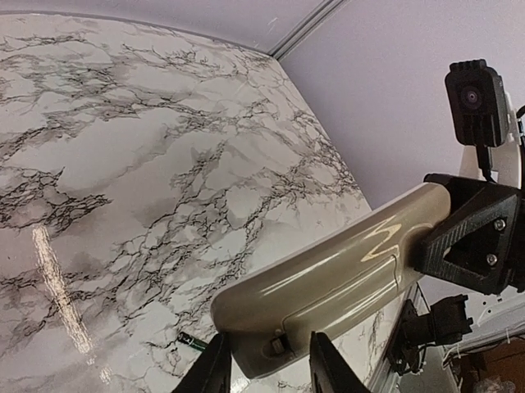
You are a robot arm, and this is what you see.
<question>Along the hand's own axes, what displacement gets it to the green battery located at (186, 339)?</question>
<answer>left by 0.074 metres, down by 0.115 metres, forward by 0.088 metres</answer>
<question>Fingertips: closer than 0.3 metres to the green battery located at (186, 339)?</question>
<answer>yep</answer>
